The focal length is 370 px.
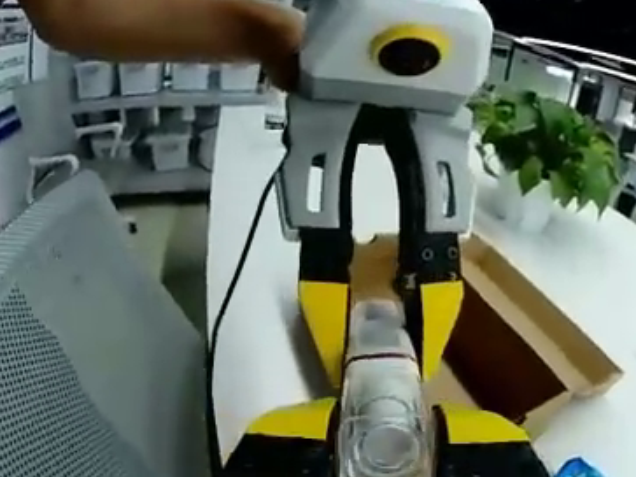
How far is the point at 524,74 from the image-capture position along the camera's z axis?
197.72 inches

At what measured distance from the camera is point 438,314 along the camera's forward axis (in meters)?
0.153

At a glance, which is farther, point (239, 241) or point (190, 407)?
point (239, 241)

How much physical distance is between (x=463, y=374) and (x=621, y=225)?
0.887 m

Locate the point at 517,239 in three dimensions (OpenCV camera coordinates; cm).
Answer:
(40.5, 0.4, 67.8)

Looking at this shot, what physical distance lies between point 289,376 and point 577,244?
2.287 feet

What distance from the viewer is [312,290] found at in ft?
0.497

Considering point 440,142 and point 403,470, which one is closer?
point 403,470

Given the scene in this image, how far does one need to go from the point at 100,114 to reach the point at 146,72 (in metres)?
0.499

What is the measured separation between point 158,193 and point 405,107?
263.9 cm

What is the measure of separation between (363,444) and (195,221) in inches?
89.07

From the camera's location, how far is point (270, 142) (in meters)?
1.094

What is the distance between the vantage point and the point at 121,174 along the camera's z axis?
1.895m

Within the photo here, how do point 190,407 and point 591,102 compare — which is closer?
point 190,407

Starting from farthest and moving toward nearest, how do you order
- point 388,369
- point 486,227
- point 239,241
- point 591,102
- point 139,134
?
point 591,102
point 139,134
point 486,227
point 239,241
point 388,369

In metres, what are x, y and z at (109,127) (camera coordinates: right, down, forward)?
(-1.170, -0.585, 1.744)

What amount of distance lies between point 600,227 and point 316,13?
3.307 feet

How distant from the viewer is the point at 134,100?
1987 mm

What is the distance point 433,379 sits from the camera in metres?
0.365

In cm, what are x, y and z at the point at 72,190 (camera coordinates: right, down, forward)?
(-18.8, -3.4, 23.4)

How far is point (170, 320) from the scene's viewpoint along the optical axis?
0.342m

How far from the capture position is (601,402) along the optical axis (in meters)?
0.319

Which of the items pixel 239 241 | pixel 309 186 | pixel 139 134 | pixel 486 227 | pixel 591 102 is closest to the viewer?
pixel 309 186
